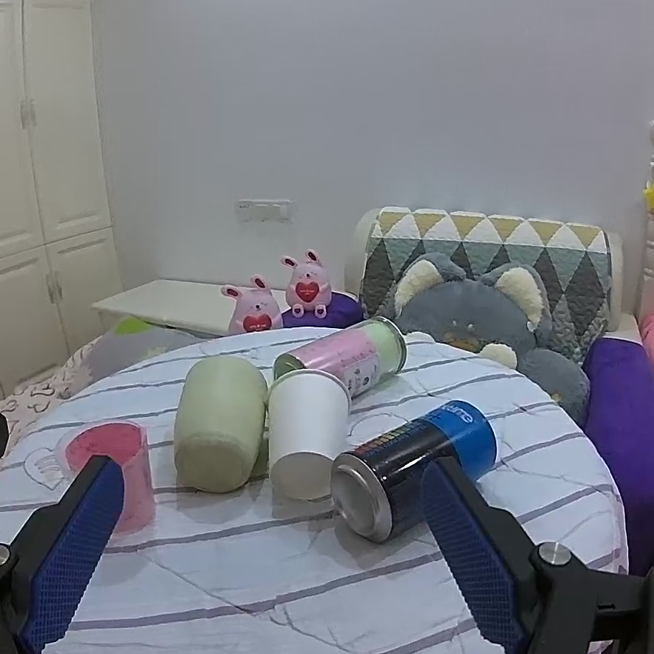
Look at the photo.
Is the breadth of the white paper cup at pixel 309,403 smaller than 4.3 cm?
No.
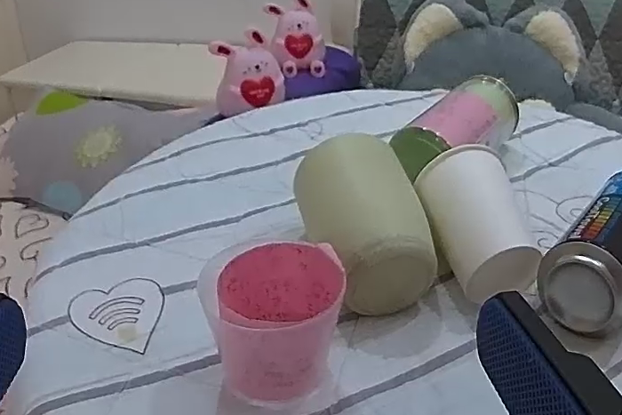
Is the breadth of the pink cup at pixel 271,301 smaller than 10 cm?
Yes.
